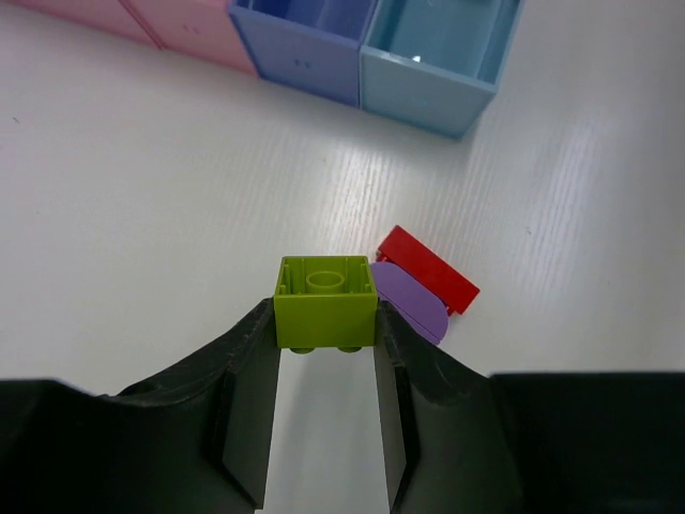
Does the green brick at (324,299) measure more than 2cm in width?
yep
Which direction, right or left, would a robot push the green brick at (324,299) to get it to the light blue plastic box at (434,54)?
right
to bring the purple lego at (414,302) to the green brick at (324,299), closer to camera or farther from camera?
closer
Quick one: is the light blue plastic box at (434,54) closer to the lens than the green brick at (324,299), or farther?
farther
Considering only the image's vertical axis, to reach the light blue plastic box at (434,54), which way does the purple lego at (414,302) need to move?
up
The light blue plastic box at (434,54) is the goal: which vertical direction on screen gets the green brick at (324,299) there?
up
